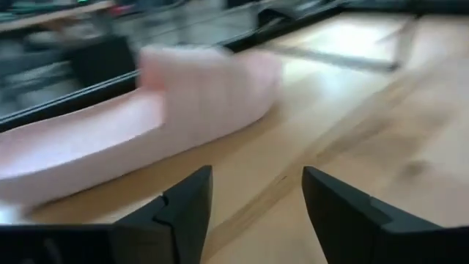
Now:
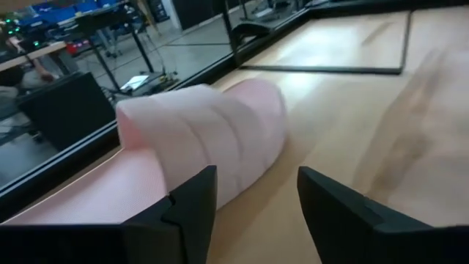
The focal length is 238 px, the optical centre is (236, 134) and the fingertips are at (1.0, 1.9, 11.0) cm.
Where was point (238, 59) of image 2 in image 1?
[260, 38]
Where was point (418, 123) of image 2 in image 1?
[388, 111]
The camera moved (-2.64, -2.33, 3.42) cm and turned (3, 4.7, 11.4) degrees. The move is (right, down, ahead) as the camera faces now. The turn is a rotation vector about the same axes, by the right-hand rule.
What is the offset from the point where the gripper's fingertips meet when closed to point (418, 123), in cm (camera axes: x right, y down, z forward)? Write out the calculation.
Match in image 1: (388, 111)
Lens distortion: small
Corrected for the turn = (388, 111) rotated by (-3, -4.7, -11.4) degrees = (355, 98)
Disparity in x = 355 - 418 = -63 px
Pixels from centre = 355 - 236 = 119 px
Depth = (focal length * move right - pixels from centre * move ahead) / disparity = (238 * (-2.64) - 119 * 3.42) / (-63) = (-628.32 - 406.98) / (-63) = -1035.3 / (-63) = 16.4 cm
Right of the camera ~ 12.7 cm
Down from the camera ~ -0.7 cm
From the fingertips = (right, down, depth) - fingertips = (12.7, -0.7, 16.4) - (1.0, 1.9, 11.0) = (11.7, -2.6, 5.4) cm
Is that point where the fingertips would close? no
